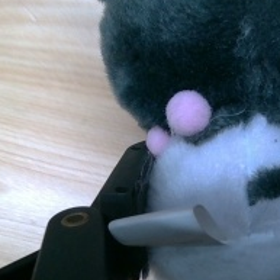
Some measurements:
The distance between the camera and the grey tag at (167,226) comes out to 0.06 metres.
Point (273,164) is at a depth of 0.06 metres.
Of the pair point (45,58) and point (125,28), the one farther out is point (45,58).
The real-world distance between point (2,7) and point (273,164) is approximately 0.15 metres.
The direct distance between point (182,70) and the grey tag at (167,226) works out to 0.03 metres.
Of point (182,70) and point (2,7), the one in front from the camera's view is point (182,70).
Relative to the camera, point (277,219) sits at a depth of 0.06 metres.
